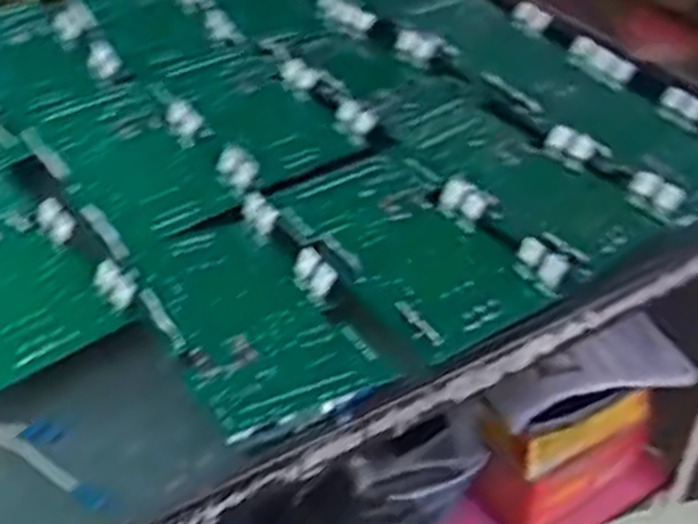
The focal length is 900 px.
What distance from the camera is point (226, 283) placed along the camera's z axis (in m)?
0.686

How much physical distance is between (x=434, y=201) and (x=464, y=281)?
0.113m

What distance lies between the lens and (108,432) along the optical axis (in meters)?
0.641

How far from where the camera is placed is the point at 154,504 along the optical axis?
0.580m

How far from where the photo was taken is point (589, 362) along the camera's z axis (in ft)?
3.094

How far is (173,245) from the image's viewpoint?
72.7 cm

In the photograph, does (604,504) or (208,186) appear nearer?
(208,186)

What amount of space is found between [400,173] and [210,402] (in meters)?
0.321

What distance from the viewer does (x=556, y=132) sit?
86.1 cm

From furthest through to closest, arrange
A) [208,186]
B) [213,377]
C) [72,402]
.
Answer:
[208,186], [72,402], [213,377]

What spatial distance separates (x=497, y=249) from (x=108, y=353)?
315 mm

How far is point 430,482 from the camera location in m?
0.896

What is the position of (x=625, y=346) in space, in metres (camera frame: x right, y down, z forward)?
(0.301, 0.092, 0.975)

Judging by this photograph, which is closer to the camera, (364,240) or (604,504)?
(364,240)

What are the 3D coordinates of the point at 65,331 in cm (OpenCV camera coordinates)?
(-20.1, 4.9, 64.6)

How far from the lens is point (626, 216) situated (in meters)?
0.820

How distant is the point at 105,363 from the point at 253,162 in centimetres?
21.5

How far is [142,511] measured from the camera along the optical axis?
56.6 cm

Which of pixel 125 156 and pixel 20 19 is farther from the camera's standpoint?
pixel 20 19

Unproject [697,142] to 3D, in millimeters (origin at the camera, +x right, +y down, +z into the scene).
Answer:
(374, -128, 959)

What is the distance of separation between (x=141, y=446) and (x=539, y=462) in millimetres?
502

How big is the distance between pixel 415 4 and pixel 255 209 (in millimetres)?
638

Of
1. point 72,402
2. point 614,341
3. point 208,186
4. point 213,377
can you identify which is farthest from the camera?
point 614,341
